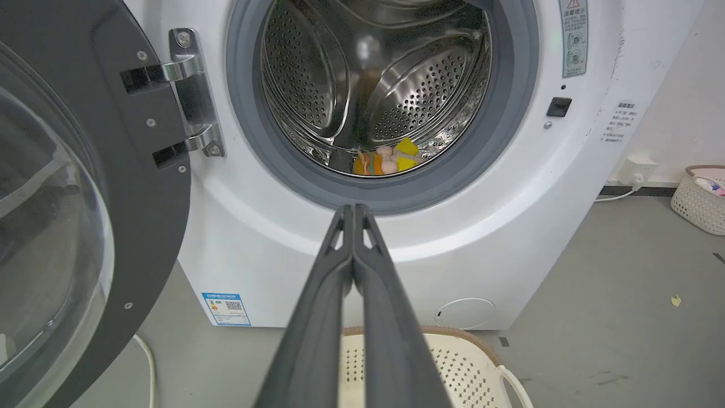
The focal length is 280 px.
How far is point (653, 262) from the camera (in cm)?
75.1
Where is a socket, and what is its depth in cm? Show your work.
Location: (638, 163)
Opposite edges: (628, 184), (645, 157)
Span in the image = √((645 − 628)² + (184 − 157)²) = 32 px
Physical span ≈ 10.8 cm
Depth = focal length × physical span ÷ span in the image = 280 × 10.8 ÷ 32 = 94.5 cm
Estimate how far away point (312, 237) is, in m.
0.434
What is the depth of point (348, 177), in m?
0.457
